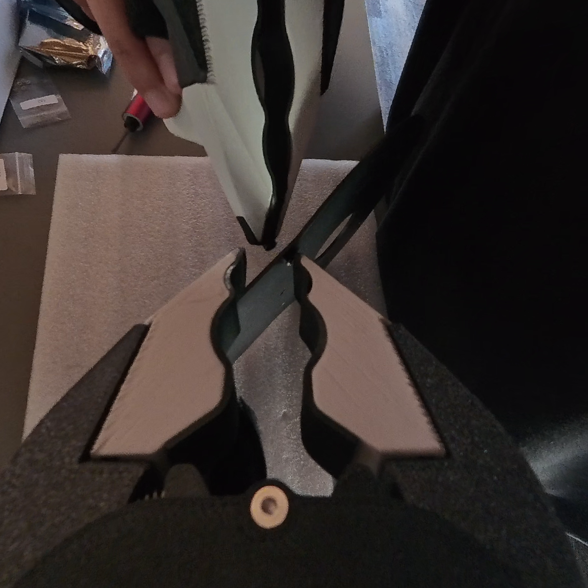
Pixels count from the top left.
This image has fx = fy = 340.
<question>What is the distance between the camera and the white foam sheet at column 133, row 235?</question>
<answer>271 mm</answer>
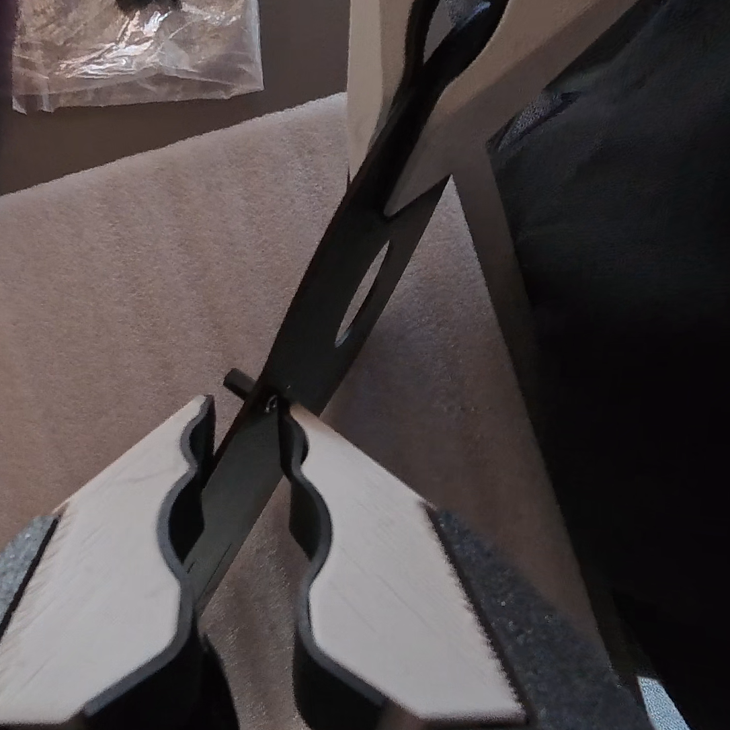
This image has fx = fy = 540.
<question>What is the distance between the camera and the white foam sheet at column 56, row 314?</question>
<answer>251 mm</answer>
